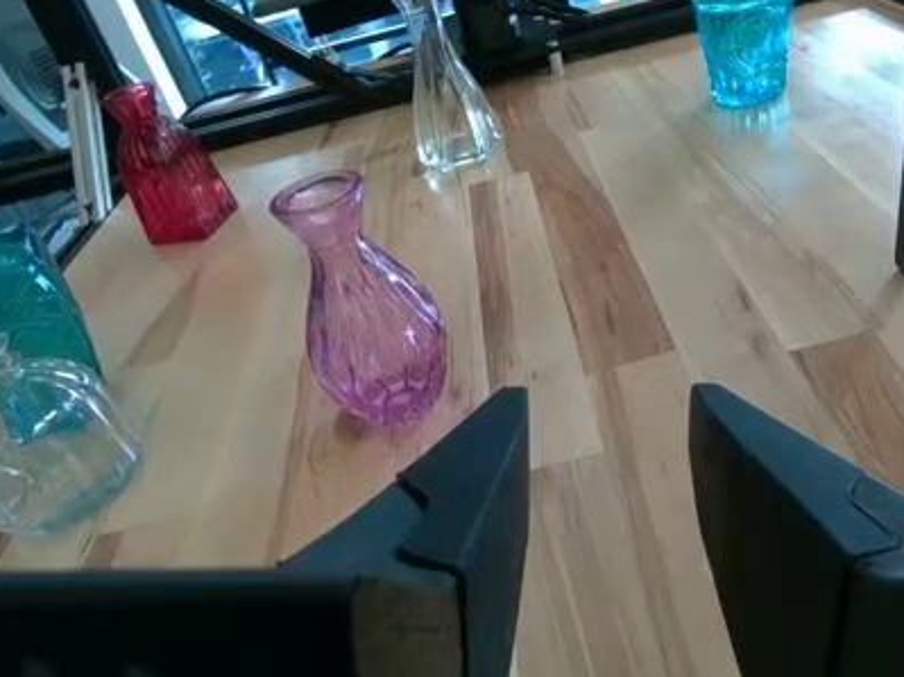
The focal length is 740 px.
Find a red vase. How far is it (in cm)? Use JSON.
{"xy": [173, 180], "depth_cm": 53.8}
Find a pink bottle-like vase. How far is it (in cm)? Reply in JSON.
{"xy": [374, 320], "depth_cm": 30.4}
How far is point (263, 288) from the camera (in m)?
0.47
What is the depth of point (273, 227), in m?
0.54
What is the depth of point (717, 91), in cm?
55.5
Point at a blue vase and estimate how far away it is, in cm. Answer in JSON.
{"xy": [742, 7], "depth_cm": 50.2}
